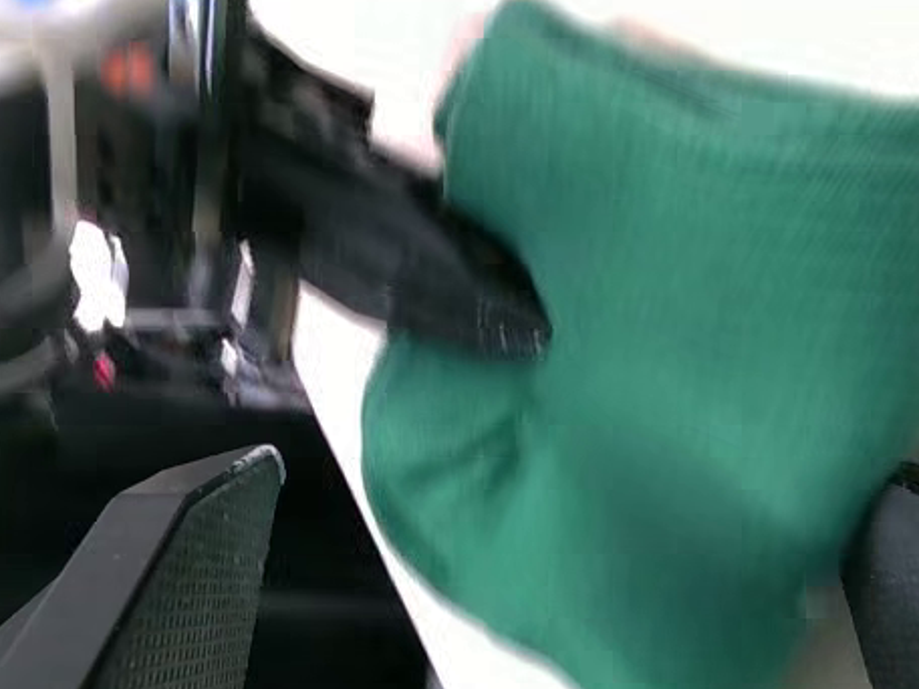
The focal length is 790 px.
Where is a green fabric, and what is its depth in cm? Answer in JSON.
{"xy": [754, 252], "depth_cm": 8.5}
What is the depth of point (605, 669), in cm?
10.9
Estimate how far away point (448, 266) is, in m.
0.14
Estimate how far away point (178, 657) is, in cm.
7.0
